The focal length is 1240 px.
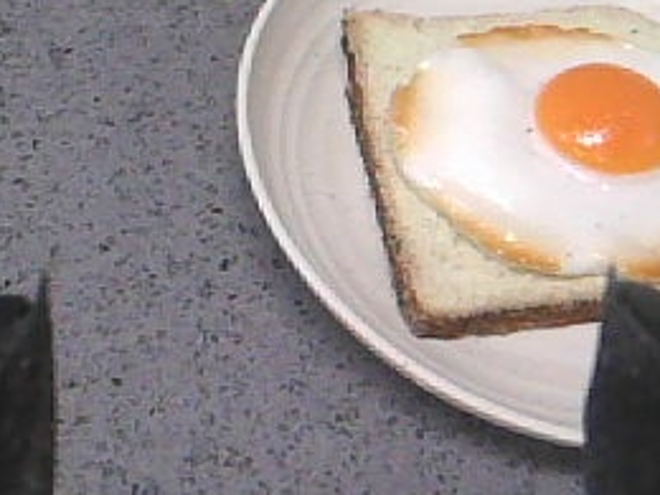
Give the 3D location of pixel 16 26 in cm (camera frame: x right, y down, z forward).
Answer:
(-9.7, -6.8, 37.9)

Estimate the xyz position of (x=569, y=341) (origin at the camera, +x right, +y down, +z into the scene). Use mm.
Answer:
(64, 25, 341)

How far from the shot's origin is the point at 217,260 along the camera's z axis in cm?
34.3

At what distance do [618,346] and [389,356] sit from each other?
0.20 meters

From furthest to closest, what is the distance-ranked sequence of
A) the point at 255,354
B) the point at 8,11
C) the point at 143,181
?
the point at 8,11, the point at 143,181, the point at 255,354

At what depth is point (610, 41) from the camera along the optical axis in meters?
0.37

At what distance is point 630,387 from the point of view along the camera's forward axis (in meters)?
0.10

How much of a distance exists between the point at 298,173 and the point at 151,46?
0.07m

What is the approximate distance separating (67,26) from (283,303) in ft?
0.38

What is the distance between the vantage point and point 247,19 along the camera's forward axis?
0.40 m

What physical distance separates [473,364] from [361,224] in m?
0.05

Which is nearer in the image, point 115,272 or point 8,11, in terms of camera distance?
point 115,272

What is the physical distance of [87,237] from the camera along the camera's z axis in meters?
0.34

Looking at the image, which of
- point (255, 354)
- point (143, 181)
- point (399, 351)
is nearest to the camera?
point (399, 351)

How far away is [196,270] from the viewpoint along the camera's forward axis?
0.34 meters

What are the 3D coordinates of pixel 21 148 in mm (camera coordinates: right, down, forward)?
(-88, -28, 354)

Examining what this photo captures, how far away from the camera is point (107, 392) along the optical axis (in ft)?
1.04

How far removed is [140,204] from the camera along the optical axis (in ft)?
1.15

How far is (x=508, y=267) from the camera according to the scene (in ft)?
1.09

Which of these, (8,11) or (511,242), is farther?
(8,11)

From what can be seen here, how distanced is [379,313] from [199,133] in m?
0.08

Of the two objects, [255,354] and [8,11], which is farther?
[8,11]

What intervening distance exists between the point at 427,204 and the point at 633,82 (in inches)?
2.90
